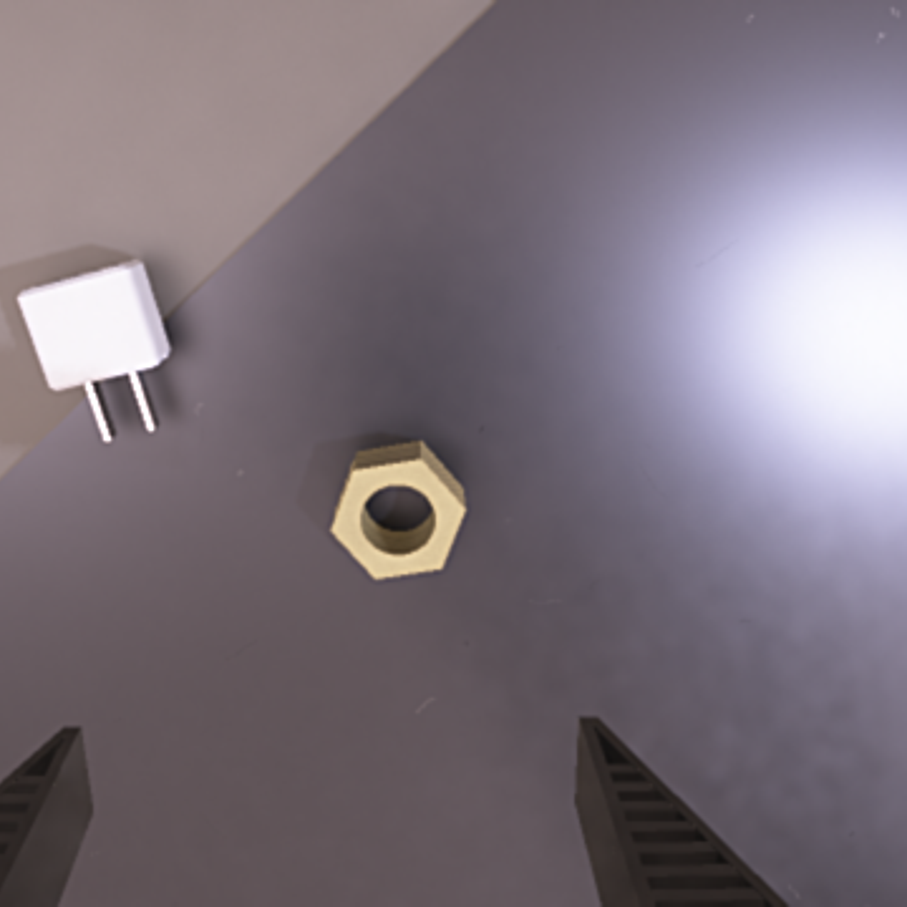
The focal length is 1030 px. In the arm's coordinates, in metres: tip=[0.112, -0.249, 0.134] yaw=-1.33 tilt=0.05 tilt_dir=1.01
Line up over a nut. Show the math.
Nut: pixel (386, 542)
Going straight down, the gripper lands at: (368, 496)
Error right in the image: about 0.006 m
Error up in the image: about -0.011 m
Image right, in the arm's axes = (cos(yaw), sin(yaw)) = (cos(-1.33), sin(-1.33)) = (0.238, -0.971)
Image up, in the arm's axes = (-sin(yaw), cos(yaw)) = (0.971, 0.238)
Move = error right * image right + error up * image up = 0.006 * (0.238, -0.971) + (-0.011) * (0.971, 0.238) = (-0.009, -0.008) m
Goal = tip + move = (0.112, -0.249) + (-0.009, -0.008) = (0.103, -0.257) m
Length of the move = sqrt((-0.009)^2 + (-0.008)^2) = 0.012 m
Lined up already (within 0.02 m)? 0.012 < 0.02, so yes
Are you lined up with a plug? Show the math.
Plug: pixel (96, 333)
Going straight down, the gripper lands at: (368, 496)
Error right in the image: about -0.069 m
Error up in the image: about 0.052 m
Image right, in the arm's axes = (cos(yaw), sin(yaw)) = (cos(-1.33), sin(-1.33)) = (0.238, -0.971)
Image up, in the arm's axes = (-sin(yaw), cos(yaw)) = (0.971, 0.238)
Move = error right * image right + error up * image up = -0.069 * (0.238, -0.971) + 0.052 * (0.971, 0.238) = (0.034, 0.079) m
Goal = tip + move = (0.112, -0.249) + (0.034, 0.079) = (0.146, -0.170) m
Length of the move = sqrt(0.034^2 + 0.079^2) = 0.086 m
Lined up (within 0.02 m)? 0.086 >= 0.02, so no
